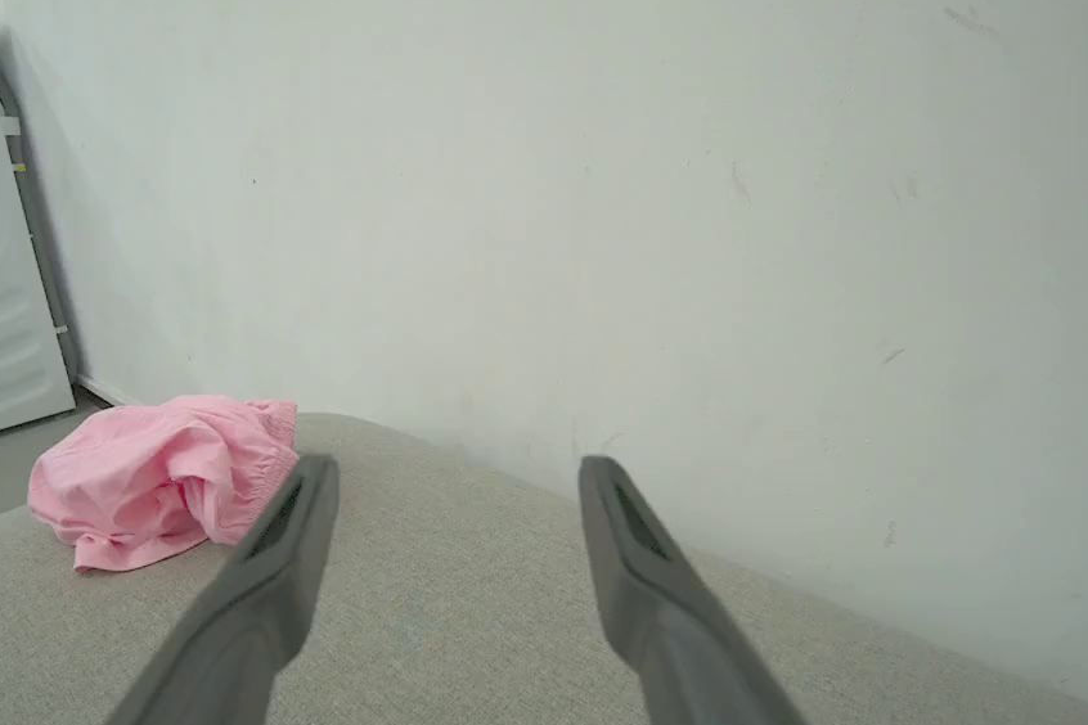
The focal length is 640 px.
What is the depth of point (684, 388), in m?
0.53
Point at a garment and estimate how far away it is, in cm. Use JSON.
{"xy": [158, 482], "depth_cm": 38.9}
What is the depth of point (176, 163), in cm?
98.9
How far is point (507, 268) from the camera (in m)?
0.61
